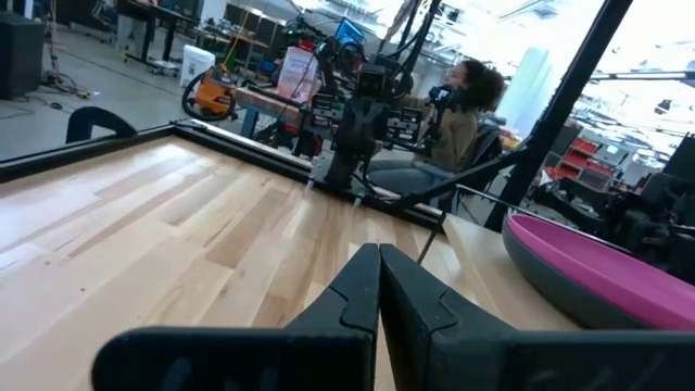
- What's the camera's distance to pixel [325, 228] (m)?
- Around 0.604 meters.
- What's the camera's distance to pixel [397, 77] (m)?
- Around 0.631 meters.
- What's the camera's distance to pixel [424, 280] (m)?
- Around 0.078 meters.
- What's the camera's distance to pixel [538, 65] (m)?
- Around 4.388 meters.
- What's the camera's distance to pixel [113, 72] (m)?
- Around 4.478 meters.
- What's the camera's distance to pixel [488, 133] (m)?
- Around 2.185 meters.
